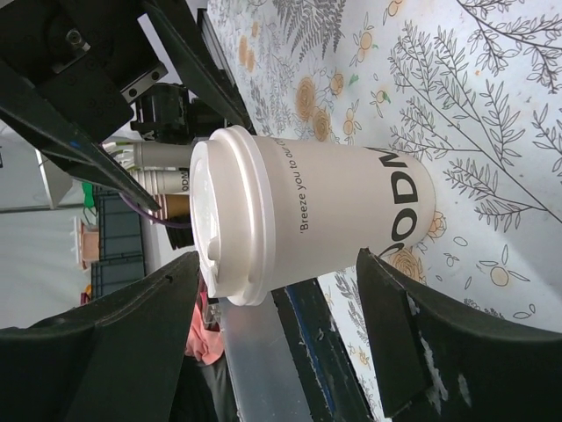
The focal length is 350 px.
What's the z-distance of the cup at (325, 220) from the camera? Report lengths in millimeters. Tell me briefly.
The range from the camera to the cup at (325, 220) is 158 mm.

Is the surface at (17, 150) at less than 7900 mm from the camera? Answer yes or no.
yes

how far is the surface at (53, 51) from the surface at (213, 294) in real life
Report lengths in millimeters. Tell me briefly.
The surface at (213, 294) and the surface at (53, 51) sit about 163 mm from each other.

